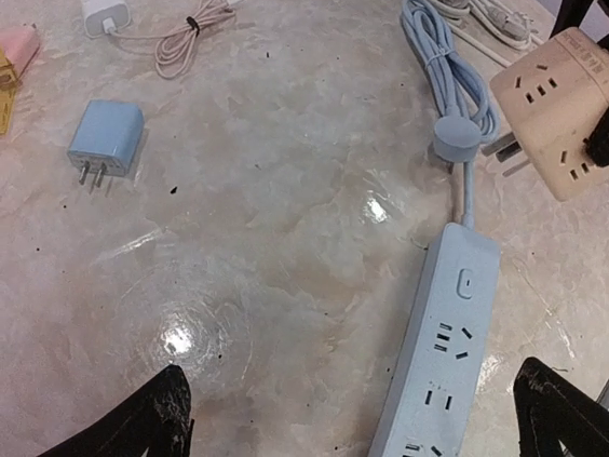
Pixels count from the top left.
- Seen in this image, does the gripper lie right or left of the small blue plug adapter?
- right
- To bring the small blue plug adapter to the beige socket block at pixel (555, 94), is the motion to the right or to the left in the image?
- right
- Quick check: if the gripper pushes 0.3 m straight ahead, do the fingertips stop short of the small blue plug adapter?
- no
